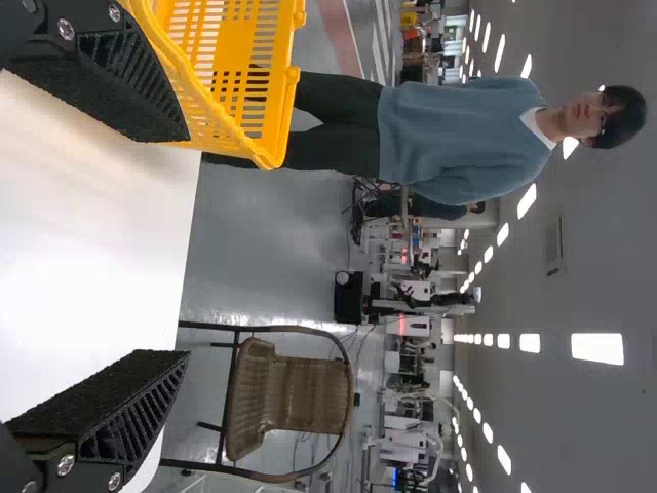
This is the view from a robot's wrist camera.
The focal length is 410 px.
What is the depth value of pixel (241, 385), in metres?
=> It's 1.492 metres away.
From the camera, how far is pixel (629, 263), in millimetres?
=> Depth: 3431 millimetres.
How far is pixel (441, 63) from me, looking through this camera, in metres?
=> Close to 7.550 metres.
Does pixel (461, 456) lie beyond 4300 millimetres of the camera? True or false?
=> true
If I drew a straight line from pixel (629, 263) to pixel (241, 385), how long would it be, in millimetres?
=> The distance is about 3489 millimetres.
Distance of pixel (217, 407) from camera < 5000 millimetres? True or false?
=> true
